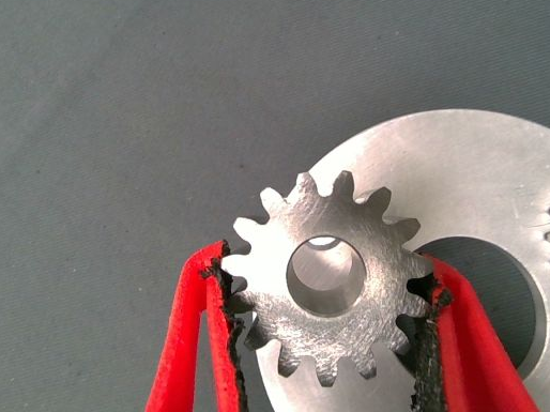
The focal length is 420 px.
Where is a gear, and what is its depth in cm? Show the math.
Pixel: (326, 331)
Opposite edges: (298, 175), (360, 373)
Size in pixels = sqrt((360 - 298)^2 + (373 - 175)^2) = 207 px
Physical size ≈ 3.8 cm
Distance from the camera = focal length * physical size / size in pixels = 420 * 3.8 / 207 = 7.7 cm
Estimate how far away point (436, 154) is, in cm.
13.5
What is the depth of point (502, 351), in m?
0.068
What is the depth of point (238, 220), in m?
0.082
